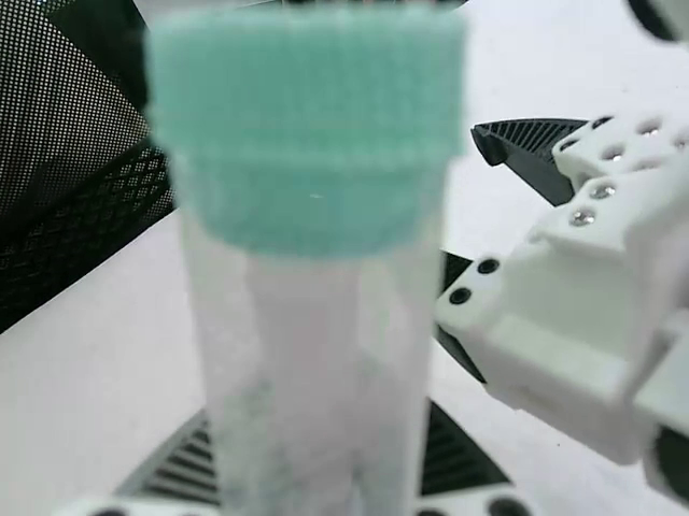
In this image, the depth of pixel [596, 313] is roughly 10.0 cm.
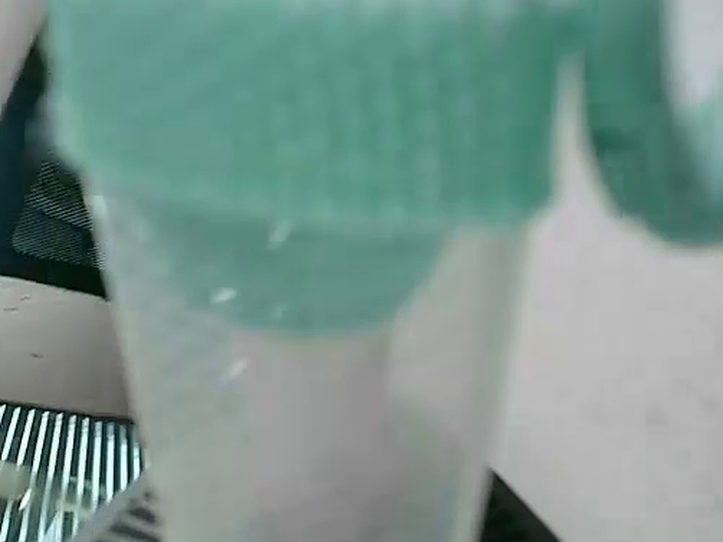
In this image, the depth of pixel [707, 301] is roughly 24.0 cm.
